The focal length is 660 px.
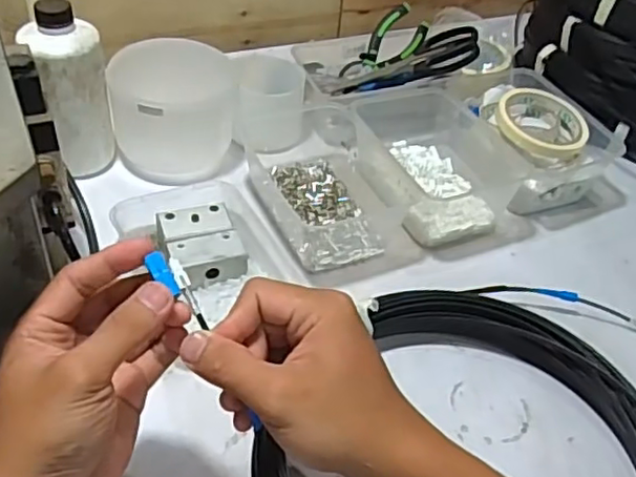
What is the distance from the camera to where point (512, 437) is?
1.565 feet

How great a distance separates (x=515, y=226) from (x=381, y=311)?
0.721ft

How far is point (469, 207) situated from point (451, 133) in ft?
0.431

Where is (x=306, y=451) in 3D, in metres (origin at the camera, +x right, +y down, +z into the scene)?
(-0.005, 0.103, 0.318)

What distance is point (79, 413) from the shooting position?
29.8 centimetres

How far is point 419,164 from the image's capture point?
69.6 centimetres

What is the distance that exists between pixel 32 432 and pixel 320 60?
0.582 meters

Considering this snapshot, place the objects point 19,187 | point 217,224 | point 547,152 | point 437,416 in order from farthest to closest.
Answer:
point 547,152 > point 217,224 > point 437,416 > point 19,187

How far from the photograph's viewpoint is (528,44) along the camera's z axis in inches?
32.27

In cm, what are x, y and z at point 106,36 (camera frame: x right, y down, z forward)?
(-29.0, -27.7, 90.5)

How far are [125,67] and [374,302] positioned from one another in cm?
33.7

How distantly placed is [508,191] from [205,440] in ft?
1.203

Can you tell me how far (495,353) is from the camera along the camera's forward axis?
53.8 cm

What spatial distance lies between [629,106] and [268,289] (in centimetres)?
54.3

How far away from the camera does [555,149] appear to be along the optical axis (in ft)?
2.144

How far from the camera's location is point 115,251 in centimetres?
34.3

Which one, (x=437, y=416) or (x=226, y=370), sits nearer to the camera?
(x=226, y=370)

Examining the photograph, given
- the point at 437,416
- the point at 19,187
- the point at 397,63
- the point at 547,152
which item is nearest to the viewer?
the point at 19,187

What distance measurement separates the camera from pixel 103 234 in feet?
1.930

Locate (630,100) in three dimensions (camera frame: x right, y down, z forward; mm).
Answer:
(336, -149, 710)

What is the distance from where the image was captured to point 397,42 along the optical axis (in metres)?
0.771

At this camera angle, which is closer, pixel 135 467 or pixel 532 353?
pixel 135 467
